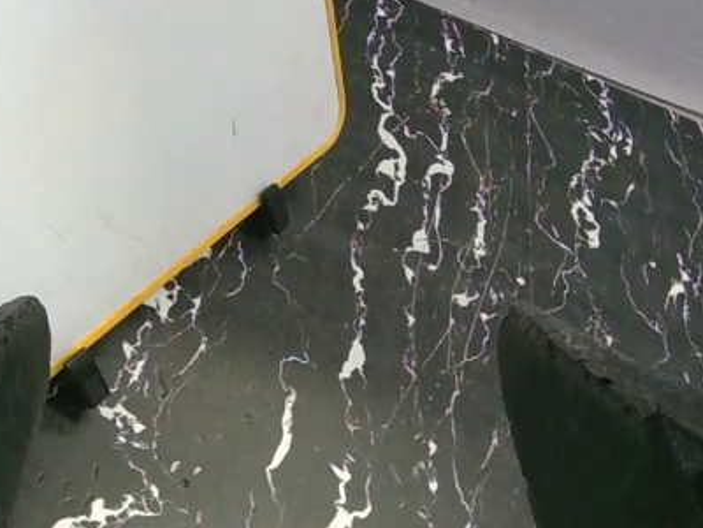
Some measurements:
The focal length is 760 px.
Prompt: What's the camera depth reading for the spot at [120, 148]?
Response: ~35.5 cm

Prompt: Distance between the spot at [464, 328] and the spot at [371, 282] please
Response: ~7.0 cm

Prompt: I need to know: is the spot at [594, 234] over 40 cm from the camera?
Response: yes

Prompt: Checking: how far is the spot at [318, 210] from the spot at [120, 148]?
Response: ~17.9 cm

Prompt: Give the depth of the spot at [464, 328] relative to the camera.
Response: ~51.3 cm

Prompt: I want to know how far the spot at [371, 282] is from the camera.
Response: ~49.9 cm

Prompt: For this image, determine the depth of the spot at [406, 37].
Response: ~63.7 cm

